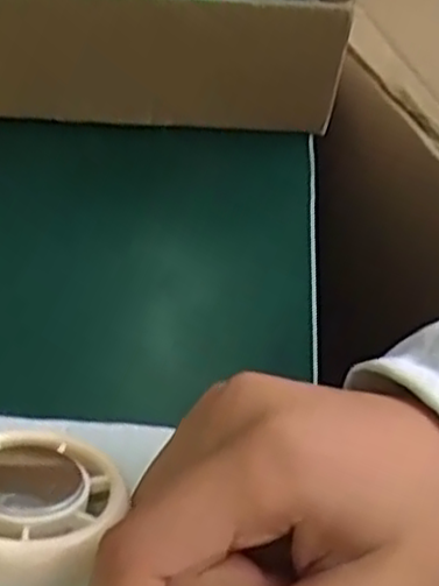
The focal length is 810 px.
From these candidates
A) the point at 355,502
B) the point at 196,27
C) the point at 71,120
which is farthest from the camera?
the point at 71,120

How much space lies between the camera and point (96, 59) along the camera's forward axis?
356 mm

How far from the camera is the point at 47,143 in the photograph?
38.5 cm

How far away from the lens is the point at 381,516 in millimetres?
194

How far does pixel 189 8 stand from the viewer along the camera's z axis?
327 mm

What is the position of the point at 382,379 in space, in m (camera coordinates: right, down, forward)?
(0.050, 0.027, 0.245)

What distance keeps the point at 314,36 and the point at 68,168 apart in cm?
13.1

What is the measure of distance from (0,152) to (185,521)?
25.2 cm

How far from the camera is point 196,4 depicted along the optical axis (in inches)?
12.78

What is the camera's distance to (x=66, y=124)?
15.02 inches

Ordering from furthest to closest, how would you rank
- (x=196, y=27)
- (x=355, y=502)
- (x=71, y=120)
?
(x=71, y=120)
(x=196, y=27)
(x=355, y=502)

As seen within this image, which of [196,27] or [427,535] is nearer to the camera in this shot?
[427,535]

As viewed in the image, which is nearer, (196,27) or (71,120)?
(196,27)

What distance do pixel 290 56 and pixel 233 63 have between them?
0.024 metres

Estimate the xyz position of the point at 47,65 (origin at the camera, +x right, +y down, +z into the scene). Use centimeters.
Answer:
(-7.4, -9.7, 35.8)

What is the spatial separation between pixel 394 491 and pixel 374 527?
0.011 metres

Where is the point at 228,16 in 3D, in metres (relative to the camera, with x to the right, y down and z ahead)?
(0.004, -0.109, 0.329)

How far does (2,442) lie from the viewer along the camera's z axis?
23.4 cm

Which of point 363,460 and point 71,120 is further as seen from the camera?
point 71,120

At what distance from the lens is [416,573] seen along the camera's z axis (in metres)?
0.198

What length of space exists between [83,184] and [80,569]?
9.06 inches

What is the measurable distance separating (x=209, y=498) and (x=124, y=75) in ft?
0.754

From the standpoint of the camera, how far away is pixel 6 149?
1.262 feet
